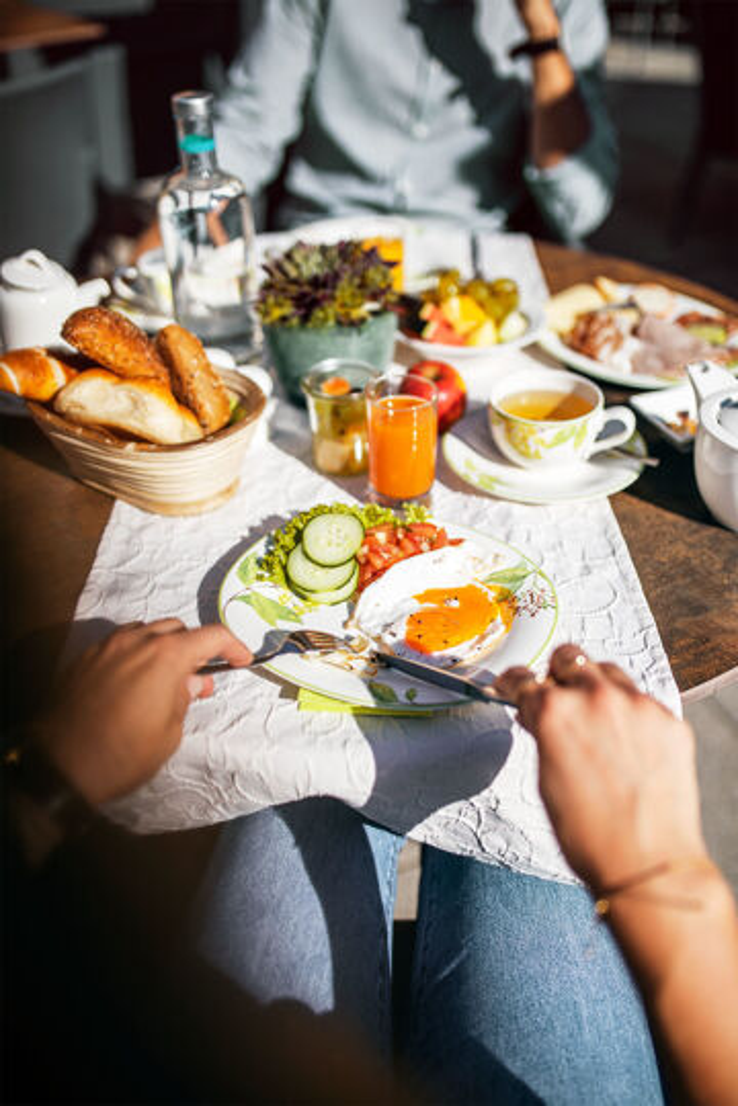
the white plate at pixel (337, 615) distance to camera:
893 millimetres
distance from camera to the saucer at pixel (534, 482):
1047 millimetres
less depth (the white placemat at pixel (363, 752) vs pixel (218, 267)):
The white placemat at pixel (363, 752)
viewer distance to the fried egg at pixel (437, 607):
878 millimetres
